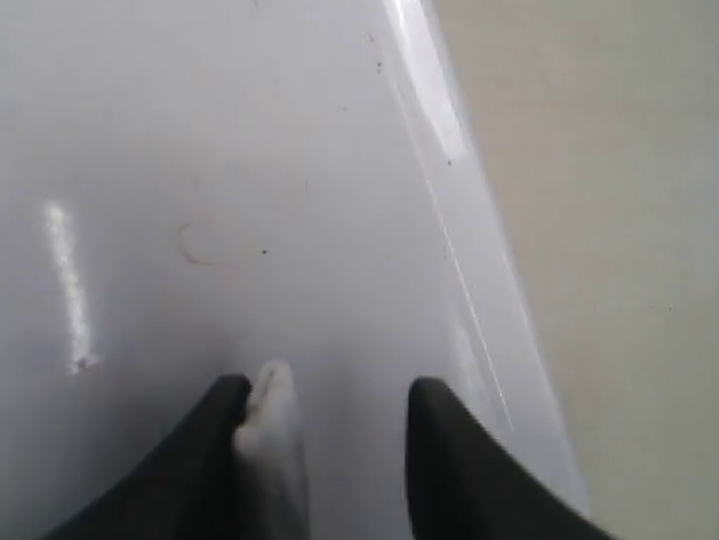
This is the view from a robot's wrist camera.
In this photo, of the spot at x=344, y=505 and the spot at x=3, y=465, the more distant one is the spot at x=344, y=505.
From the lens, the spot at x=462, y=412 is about 10.5 cm away.
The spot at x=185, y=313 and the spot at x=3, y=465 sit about 4.1 cm from each other.
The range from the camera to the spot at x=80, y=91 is 12.1 cm.
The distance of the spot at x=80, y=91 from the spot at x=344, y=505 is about 10.6 cm.
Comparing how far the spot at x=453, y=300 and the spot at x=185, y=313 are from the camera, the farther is the spot at x=453, y=300.
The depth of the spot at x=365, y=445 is 17.1 cm.
